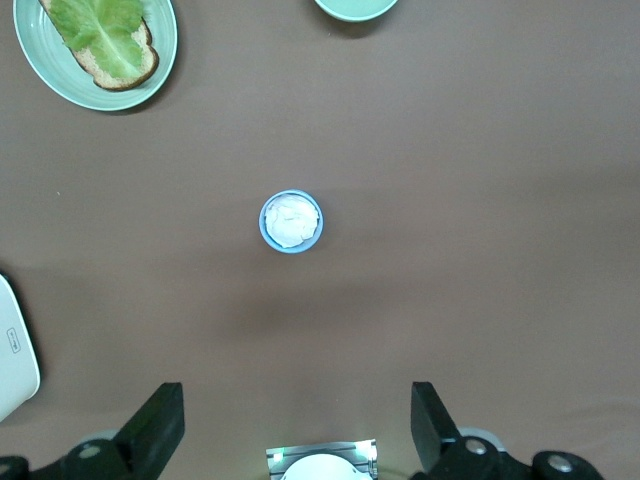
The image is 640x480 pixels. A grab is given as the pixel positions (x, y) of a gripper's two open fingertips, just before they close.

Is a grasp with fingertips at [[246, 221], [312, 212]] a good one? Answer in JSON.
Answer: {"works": false, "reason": "finger_hits_object"}

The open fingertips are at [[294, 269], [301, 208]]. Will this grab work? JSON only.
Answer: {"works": false, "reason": "slips"}

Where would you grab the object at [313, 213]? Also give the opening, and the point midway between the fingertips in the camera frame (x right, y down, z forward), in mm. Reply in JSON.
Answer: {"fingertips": [[260, 207], [325, 216]], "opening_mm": 90, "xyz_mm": [-41, -44, 530]}

